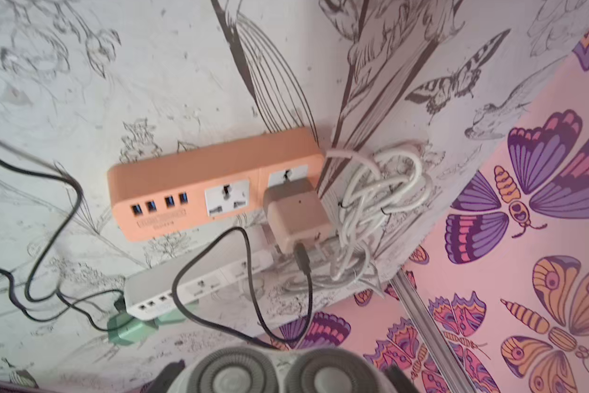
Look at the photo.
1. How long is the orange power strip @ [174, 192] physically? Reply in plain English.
Lengthwise, the orange power strip @ [174, 192] comes in at around 15.5cm.
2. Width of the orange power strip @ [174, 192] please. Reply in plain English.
Measured across, the orange power strip @ [174, 192] comes to 5.6cm.
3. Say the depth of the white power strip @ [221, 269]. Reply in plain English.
The white power strip @ [221, 269] sits 33.2cm from the camera.
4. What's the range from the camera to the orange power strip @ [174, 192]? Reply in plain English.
The distance between the lens and the orange power strip @ [174, 192] is 21.8cm.
